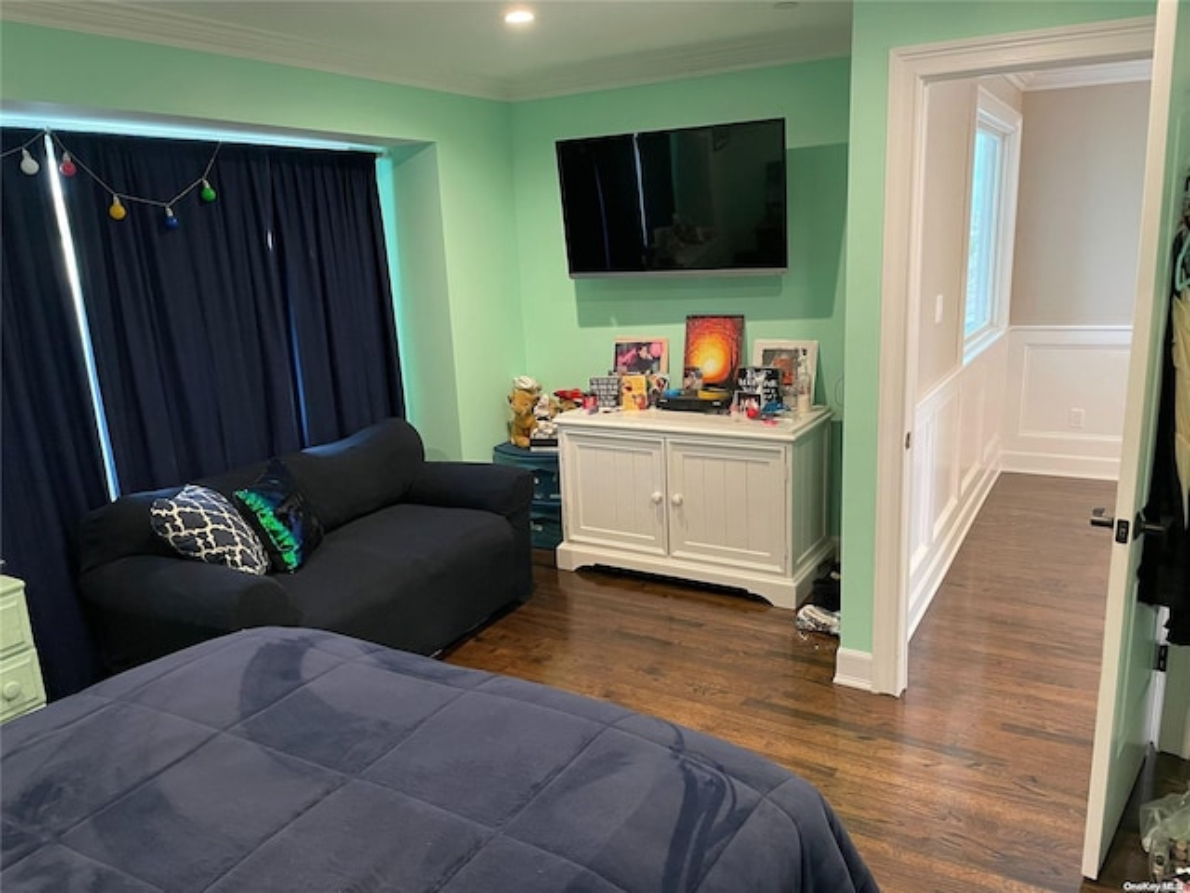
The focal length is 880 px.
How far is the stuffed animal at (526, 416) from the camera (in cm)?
483.2
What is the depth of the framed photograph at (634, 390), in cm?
441.8
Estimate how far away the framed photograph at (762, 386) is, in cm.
412.5
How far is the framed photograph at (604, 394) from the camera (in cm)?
449.2
